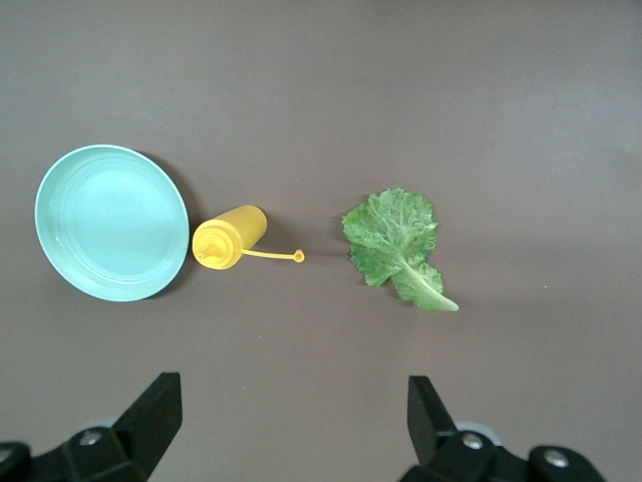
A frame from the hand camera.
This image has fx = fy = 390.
How far would I have to move to get from pixel x=337, y=466 to pixel x=88, y=359 in a straight line in millimetres? Leave out the unit.
393
How far would I have to move to get from pixel x=209, y=416 to pixel x=162, y=424 in a straight line in millimetres? Leave out the unit.
483
How far would I have to move to get from pixel x=577, y=394 to pixel x=93, y=190 in a straight line in millimetres? Leave out the unit.
698
Which has more distance from the camera: pixel x=337, y=466 or pixel x=162, y=424?
pixel x=337, y=466
